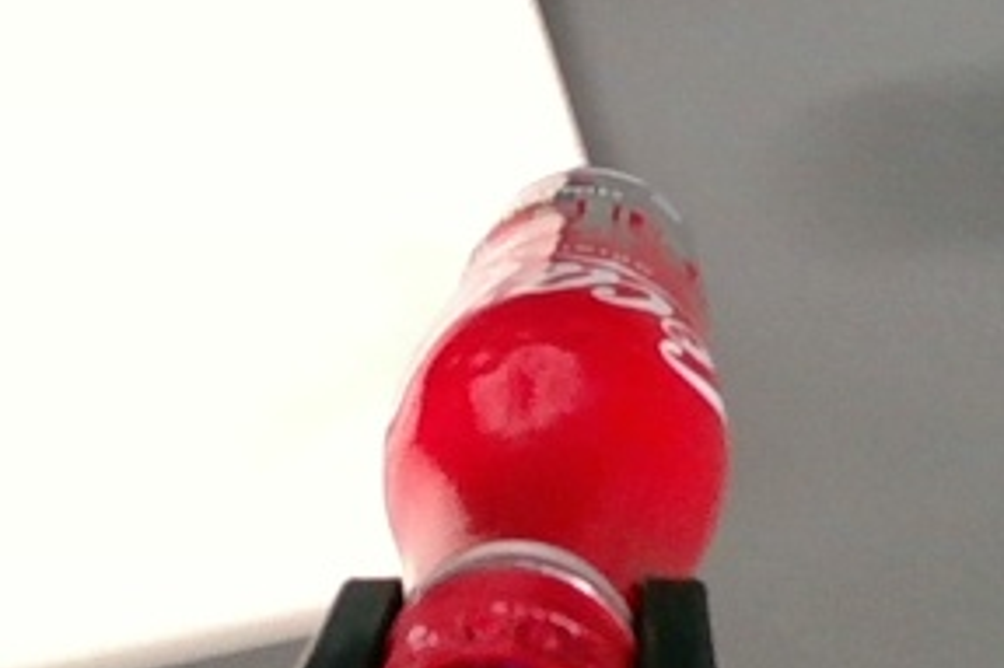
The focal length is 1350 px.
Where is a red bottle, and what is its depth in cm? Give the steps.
Position in the image: (557, 435)
Edge pixels: (388, 481), (681, 573)
Apparent span = sqrt((681 - 388)^2 + (573 - 481)^2) = 307 px
True span: about 4.2 cm
Distance from the camera = focal length * true span / apparent span = 1350 * 4.2 / 307 = 18.5 cm
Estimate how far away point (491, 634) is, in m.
0.129
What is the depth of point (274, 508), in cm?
46.8
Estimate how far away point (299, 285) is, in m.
0.447
